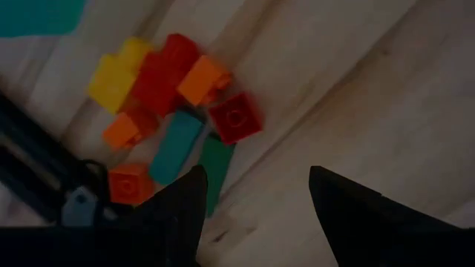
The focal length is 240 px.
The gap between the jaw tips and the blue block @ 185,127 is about 108 millimetres.
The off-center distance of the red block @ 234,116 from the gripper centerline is 14 millimetres left.
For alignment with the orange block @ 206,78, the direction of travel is left.
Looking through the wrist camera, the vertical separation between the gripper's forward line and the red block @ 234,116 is 7 millimetres up.
